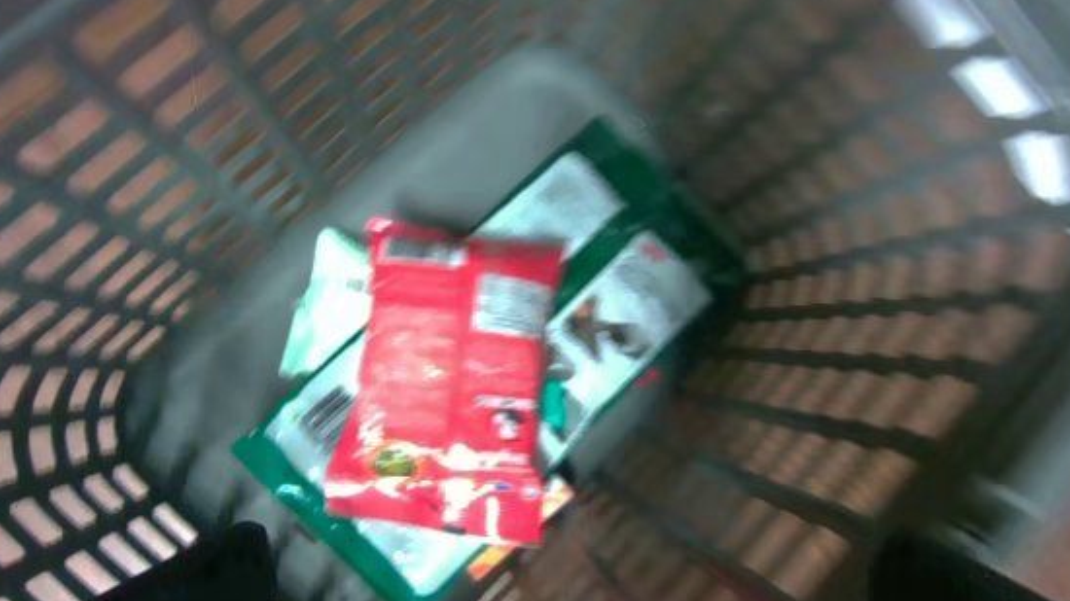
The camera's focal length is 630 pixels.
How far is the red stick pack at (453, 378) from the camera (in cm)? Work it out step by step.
Actual size ≈ 15.2 cm
Edges: (430, 526), (476, 239)
Size in pixels = √((476 − 430)² + (526 − 239)²) = 291 px
Depth = focal length × actual size / size in pixels = 630 × 15.2 / 291 = 32.9 cm
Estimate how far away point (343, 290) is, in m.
0.366
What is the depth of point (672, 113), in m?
0.357
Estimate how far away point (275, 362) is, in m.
0.373
